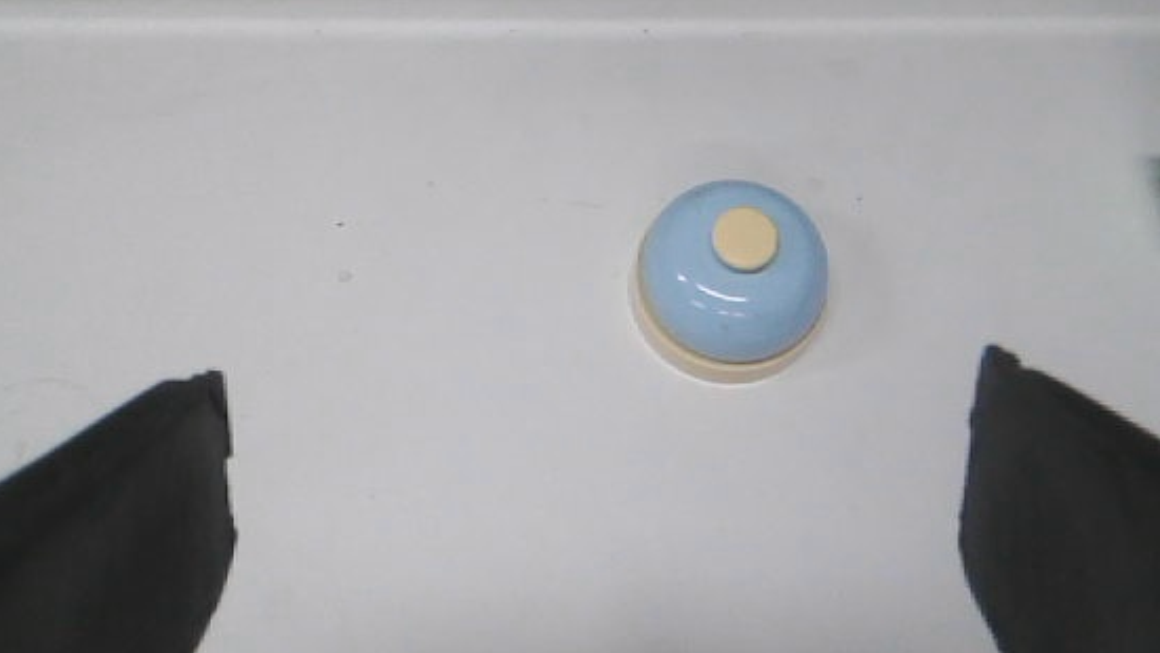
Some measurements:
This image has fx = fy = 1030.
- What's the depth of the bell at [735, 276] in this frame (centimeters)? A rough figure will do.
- 31 centimeters
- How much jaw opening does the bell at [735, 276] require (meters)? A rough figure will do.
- 0.06 meters
